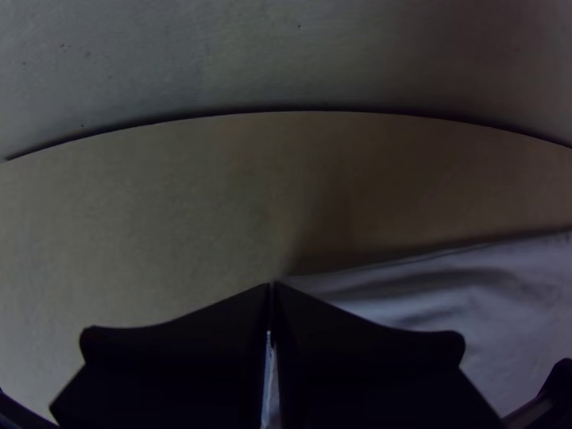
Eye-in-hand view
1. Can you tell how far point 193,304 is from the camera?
0.13 metres.
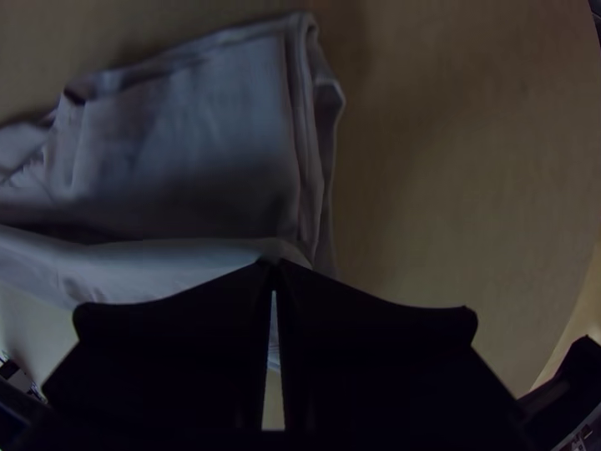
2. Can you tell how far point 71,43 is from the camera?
0.13 metres.
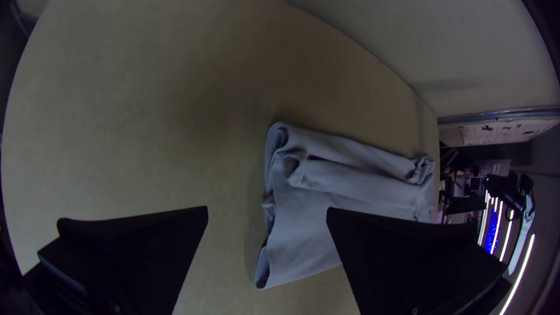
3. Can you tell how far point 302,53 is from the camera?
0.24 metres.
